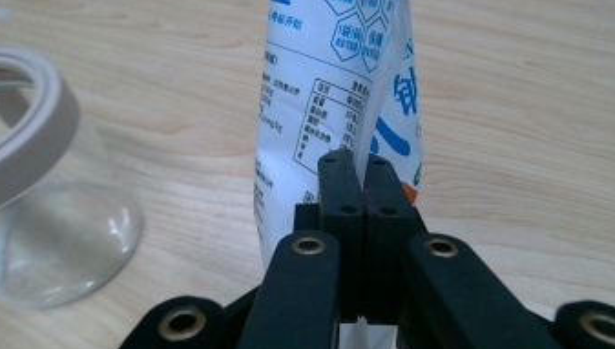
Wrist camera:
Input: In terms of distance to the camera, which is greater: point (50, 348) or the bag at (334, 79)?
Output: point (50, 348)
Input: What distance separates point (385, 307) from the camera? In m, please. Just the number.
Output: 0.082
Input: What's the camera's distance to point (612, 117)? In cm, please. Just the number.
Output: 26.2
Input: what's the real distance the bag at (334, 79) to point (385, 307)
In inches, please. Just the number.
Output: 2.8
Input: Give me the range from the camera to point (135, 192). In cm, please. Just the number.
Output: 23.5
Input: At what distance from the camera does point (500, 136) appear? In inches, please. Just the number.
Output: 10.0
